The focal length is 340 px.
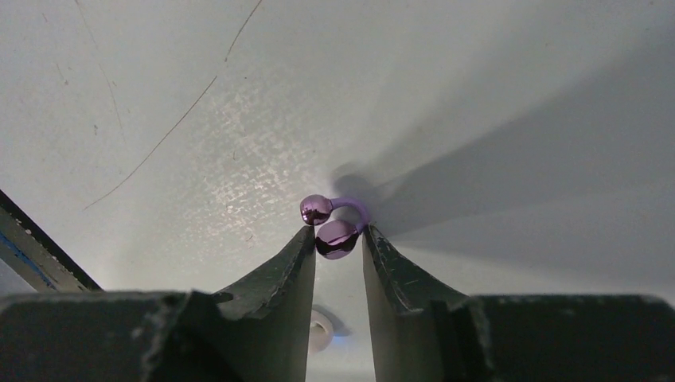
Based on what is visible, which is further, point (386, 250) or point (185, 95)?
point (185, 95)

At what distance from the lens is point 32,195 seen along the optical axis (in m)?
0.272

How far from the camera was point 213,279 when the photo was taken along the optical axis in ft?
0.748

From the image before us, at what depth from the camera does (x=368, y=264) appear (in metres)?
0.126

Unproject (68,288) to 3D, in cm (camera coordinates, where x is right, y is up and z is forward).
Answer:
(-28.4, -10.0, 35.3)

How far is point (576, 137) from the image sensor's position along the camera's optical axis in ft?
0.323

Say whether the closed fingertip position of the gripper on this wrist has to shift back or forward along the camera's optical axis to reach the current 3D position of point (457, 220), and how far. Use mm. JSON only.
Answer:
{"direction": "back", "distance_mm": 20}

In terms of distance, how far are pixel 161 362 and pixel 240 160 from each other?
134 millimetres

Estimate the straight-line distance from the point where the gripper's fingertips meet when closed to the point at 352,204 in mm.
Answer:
15

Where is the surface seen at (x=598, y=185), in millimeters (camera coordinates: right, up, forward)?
(78, 2, 103)

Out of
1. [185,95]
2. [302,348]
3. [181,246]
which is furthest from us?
[181,246]

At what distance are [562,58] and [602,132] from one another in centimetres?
2.4

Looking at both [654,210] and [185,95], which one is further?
[185,95]

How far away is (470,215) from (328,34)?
80mm

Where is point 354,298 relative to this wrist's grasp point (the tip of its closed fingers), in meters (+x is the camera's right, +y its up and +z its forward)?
(0.008, -0.038, 0.030)

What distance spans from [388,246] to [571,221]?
6.1cm

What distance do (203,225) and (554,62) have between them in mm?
183

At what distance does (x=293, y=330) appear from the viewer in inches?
3.11

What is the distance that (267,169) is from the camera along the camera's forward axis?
154mm

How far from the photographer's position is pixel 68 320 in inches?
1.30

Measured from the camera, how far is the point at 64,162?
22.3 centimetres

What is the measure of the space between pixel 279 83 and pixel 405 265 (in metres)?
0.080

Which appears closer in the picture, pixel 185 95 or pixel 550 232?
pixel 550 232

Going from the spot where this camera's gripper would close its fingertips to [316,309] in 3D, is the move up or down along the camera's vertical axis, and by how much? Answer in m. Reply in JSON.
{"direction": "down", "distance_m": 0.051}

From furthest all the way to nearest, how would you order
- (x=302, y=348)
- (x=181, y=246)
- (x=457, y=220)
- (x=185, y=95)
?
(x=181, y=246) → (x=185, y=95) → (x=457, y=220) → (x=302, y=348)

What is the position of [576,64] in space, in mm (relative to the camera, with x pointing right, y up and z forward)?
(62, 34, 89)

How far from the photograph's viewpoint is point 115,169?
0.203 meters
